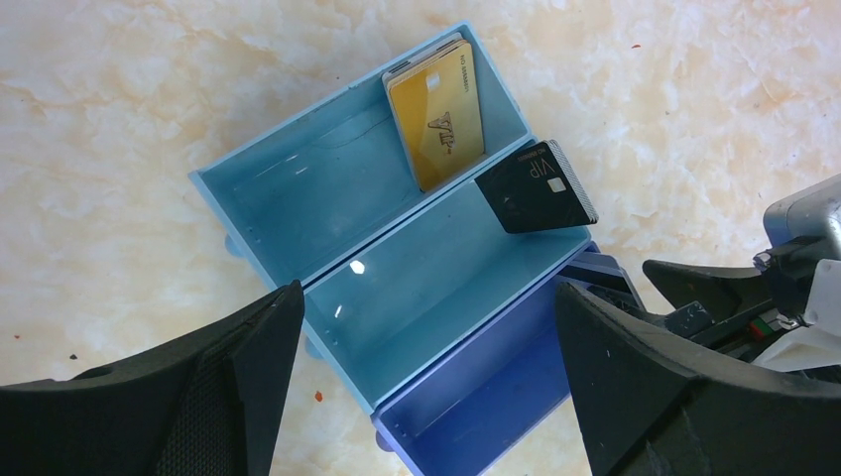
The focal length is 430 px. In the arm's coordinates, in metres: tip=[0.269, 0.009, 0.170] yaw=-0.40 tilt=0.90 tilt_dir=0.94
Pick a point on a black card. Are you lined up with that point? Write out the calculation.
Black card: at (530, 185)
Going straight down, the gripper lands at: (367, 266)
Error right in the image ≈ 0.092 m
Error up in the image ≈ 0.051 m
Image right, in the arm's axes = (cos(yaw), sin(yaw)) = (cos(-0.40), sin(-0.40)) = (0.921, -0.389)
Image up, in the arm's axes = (-sin(yaw), cos(yaw)) = (0.389, 0.921)
Move = error right · image right + error up · image up = 0.092 · (0.921, -0.389) + 0.051 · (0.389, 0.921) = (0.105, 0.011) m
Target = tip + move = (0.269, 0.009) + (0.105, 0.011) = (0.374, 0.020) m
Length of the move = √(0.105² + 0.011²) = 0.106 m
Lined up (within 0.02 m)? 0.106 ≥ 0.02, so no
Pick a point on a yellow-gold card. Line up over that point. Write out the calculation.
Yellow-gold card: at (433, 96)
Going straight down, the gripper lands at: (367, 266)
Error right in the image ≈ 0.031 m
Error up in the image ≈ 0.101 m
Image right, in the arm's axes = (cos(yaw), sin(yaw)) = (cos(-0.40), sin(-0.40)) = (0.921, -0.389)
Image up, in the arm's axes = (-sin(yaw), cos(yaw)) = (0.389, 0.921)
Move = error right · image right + error up · image up = 0.031 · (0.921, -0.389) + 0.101 · (0.389, 0.921) = (0.068, 0.081) m
Target = tip + move = (0.269, 0.009) + (0.068, 0.081) = (0.337, 0.090) m
Length of the move = √(0.068² + 0.081²) = 0.106 m
Lined up to begin with (within 0.02 m)? 0.106 ≥ 0.02, so no
